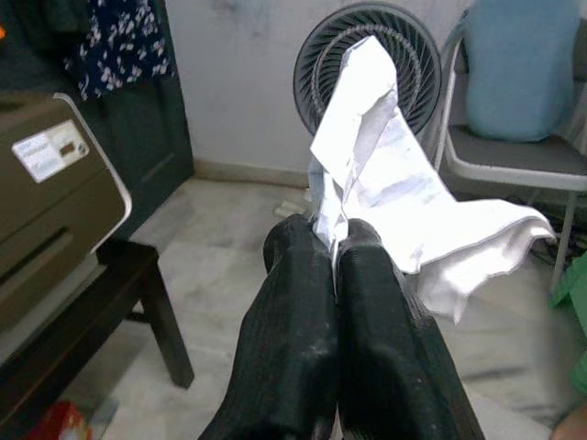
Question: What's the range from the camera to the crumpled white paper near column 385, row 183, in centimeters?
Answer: About 12.9 cm

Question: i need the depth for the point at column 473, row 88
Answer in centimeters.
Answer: About 111.0 cm

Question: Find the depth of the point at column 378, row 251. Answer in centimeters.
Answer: About 7.5 cm

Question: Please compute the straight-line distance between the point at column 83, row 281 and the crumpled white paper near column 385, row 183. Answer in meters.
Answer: About 0.617 m

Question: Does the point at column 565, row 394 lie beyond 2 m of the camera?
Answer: No

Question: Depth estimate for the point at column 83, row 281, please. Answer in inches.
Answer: About 24.0 in

